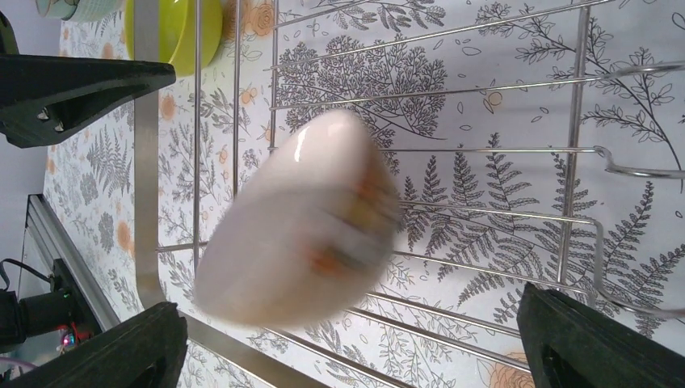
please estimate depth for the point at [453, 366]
roughly 21.2 centimetres
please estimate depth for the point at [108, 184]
roughly 49.8 centimetres
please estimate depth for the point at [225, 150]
roughly 33.4 centimetres
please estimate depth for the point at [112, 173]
roughly 48.9 centimetres
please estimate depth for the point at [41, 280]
roughly 66.7 centimetres
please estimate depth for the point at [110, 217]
roughly 50.0 centimetres
